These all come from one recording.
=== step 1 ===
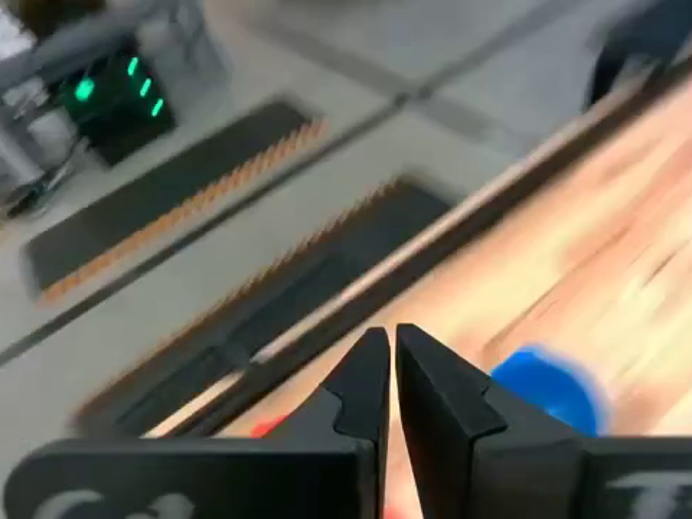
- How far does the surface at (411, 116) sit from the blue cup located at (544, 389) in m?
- 1.88 meters
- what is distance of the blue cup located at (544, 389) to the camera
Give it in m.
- 0.35 meters
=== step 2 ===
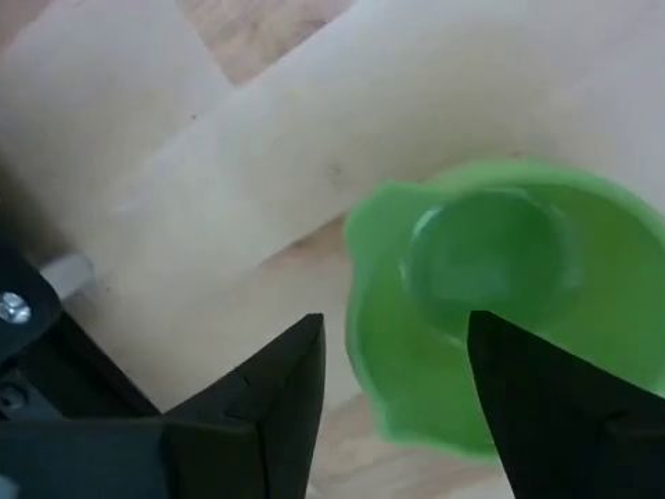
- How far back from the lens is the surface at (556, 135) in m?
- 0.12 meters
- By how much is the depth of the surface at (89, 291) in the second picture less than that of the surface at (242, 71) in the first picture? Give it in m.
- 2.56 meters
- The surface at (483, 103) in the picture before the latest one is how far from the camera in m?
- 2.03 meters
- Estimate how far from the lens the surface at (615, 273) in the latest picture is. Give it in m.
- 0.10 meters
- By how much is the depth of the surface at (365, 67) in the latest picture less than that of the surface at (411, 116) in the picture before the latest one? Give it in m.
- 1.96 meters
